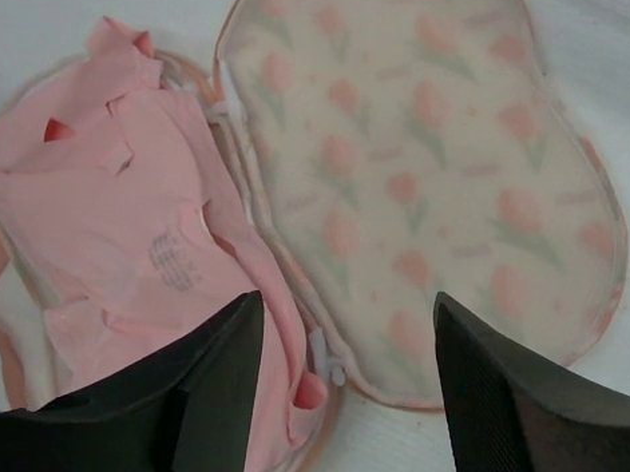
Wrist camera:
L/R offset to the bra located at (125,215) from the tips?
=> left by 13.1 centimetres
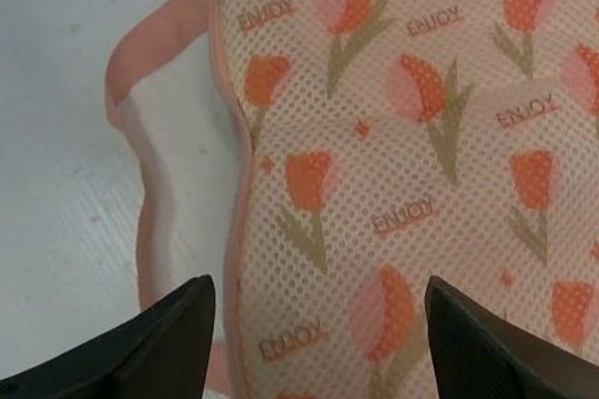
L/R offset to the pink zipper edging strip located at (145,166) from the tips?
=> left by 7.6 centimetres
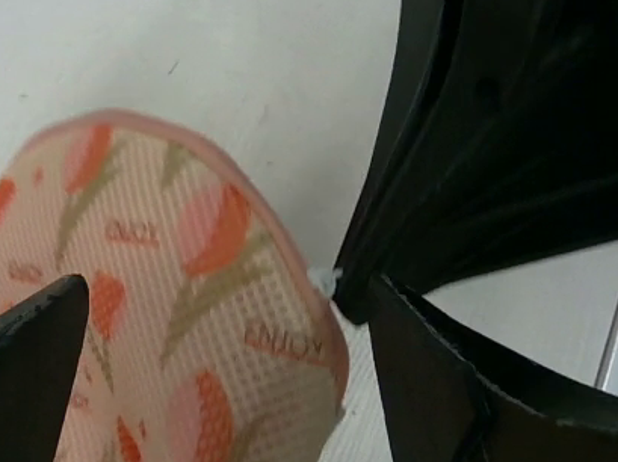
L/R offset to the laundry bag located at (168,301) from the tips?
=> left by 2.1 centimetres
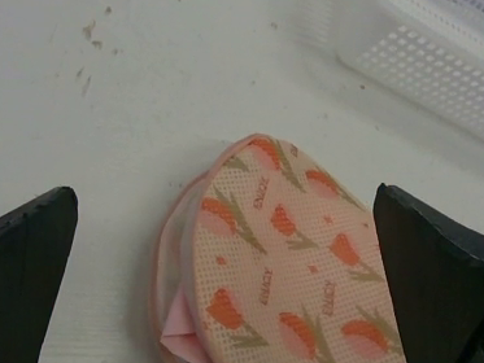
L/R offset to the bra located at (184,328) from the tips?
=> left by 3.1 centimetres
